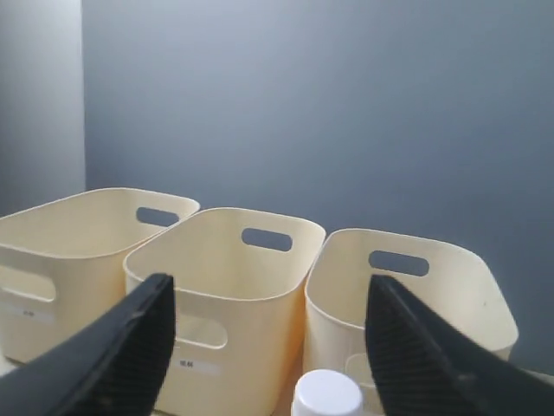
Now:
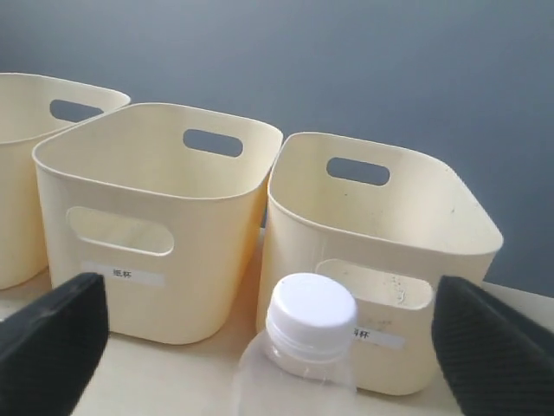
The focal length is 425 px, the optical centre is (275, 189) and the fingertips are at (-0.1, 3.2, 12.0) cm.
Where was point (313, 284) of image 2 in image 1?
[329, 379]
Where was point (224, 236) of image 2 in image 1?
[269, 331]
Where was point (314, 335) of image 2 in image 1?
out of view
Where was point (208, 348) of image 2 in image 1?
out of view
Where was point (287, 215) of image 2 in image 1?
[321, 314]
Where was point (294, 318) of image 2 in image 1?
[311, 409]
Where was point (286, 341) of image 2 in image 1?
out of view
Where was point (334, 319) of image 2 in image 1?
[342, 409]
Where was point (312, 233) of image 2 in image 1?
[341, 331]
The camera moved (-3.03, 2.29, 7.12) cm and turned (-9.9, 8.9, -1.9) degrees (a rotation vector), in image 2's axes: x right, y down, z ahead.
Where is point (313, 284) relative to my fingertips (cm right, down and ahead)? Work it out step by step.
Match in image 1: (329, 379)
Lens distortion: small
Corrected for the turn = (329, 379) rotated by (9.9, -8.9, 1.9) degrees = (257, 296)
Parallax in x = 257 − 313 = -56 px
Pixels from centre = 257 − 275 = -18 px
Depth = (focal length × move right − pixels from centre × move ahead) ÷ parallax = (425 × (-3.03) − (-18) × 7.12) ÷ (-56) = (-1287.75 − (-128.16)) ÷ (-56) = -1159.59 ÷ (-56) = 20.7 cm
Right of the camera = (x − centre x) × depth ÷ focal length = (313 − 275) × 20.7 ÷ 425 = 1.9 cm
Down from the camera = (y − centre y) × depth ÷ focal length = (284 − 189) × 20.7 ÷ 425 = 4.6 cm
From the fingertips = (right, down, depth) − fingertips = (1.9, 4.6, 20.7) − (-0.1, 3.2, 12.0) = (2.0, 1.4, 8.7) cm
Between the fingers? no
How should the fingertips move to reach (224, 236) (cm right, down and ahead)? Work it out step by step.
Match in image 1: (269, 331)
Lens distortion: small
Corrected for the turn = (269, 331) rotated by (9.9, -8.9, 1.9) degrees = (200, 253)
Parallax in x = 200 − 224 = -24 px
Pixels from centre = 200 − 275 = -75 px
Depth = (focal length × move right − pixels from centre × move ahead) ÷ parallax = (425 × (-3.03) − (-75) × 7.12) ÷ (-24) = (-1287.75 − (-534)) ÷ (-24) = -753.75 ÷ (-24) = 31.4 cm
Right of the camera = (x − centre x) × depth ÷ focal length = (224 − 275) × 31.4 ÷ 425 = -3.8 cm
Down from the camera = (y − centre y) × depth ÷ focal length = (236 − 189) × 31.4 ÷ 425 = 3.5 cm
From the fingertips = (right, down, depth) − fingertips = (-3.8, 3.5, 31.4) − (-0.1, 3.2, 12.0) = (-3.7, 0.3, 19.4) cm
Between the fingers? no
